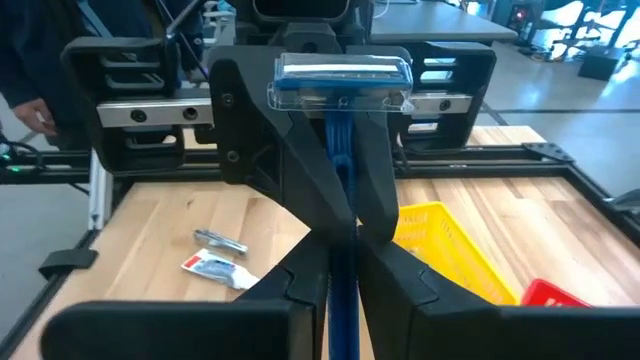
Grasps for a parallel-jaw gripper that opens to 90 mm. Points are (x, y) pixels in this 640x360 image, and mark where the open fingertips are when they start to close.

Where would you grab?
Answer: [[214, 294], [240, 258]]

